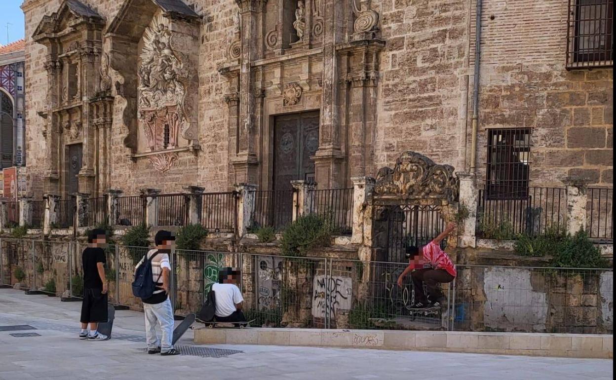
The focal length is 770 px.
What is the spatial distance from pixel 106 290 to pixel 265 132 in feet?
30.0

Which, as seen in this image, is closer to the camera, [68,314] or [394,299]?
[394,299]

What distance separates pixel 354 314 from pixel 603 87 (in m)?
6.12

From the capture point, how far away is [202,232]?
52.8ft

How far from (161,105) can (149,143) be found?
4.66ft

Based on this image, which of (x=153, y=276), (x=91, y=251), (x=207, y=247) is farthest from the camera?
(x=207, y=247)

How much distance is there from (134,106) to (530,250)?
52.1ft

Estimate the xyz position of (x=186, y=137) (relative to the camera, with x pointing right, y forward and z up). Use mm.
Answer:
(-3389, 21406, 1450)

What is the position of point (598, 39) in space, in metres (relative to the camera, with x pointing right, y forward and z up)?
(5.23, 13.81, 2.70)

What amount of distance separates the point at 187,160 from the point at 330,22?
665cm

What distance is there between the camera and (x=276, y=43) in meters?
18.8

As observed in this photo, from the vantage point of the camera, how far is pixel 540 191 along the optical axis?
44.3 feet

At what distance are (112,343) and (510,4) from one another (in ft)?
31.0

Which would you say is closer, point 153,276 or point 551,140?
point 153,276

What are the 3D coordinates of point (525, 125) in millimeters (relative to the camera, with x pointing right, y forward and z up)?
(4067, 14375, 1214)

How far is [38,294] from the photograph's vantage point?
21.0m

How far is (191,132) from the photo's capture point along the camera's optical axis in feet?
70.2

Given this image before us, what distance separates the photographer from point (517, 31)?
14.4 m

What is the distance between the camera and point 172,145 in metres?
22.3

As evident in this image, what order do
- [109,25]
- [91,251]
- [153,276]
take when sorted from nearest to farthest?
[153,276], [91,251], [109,25]

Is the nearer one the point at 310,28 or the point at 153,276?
the point at 153,276

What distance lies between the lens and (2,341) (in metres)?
10.3

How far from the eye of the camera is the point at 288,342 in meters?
10.1
